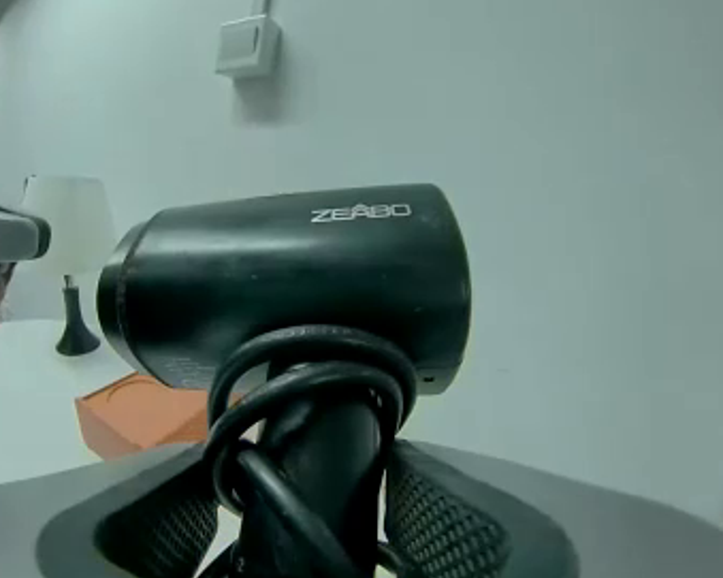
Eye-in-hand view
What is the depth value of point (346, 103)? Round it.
about 0.41m
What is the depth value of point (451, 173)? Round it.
about 0.38m
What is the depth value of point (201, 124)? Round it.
about 0.50m
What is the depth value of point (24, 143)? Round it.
about 0.83m
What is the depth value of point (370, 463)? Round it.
about 0.09m
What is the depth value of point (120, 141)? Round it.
about 0.58m
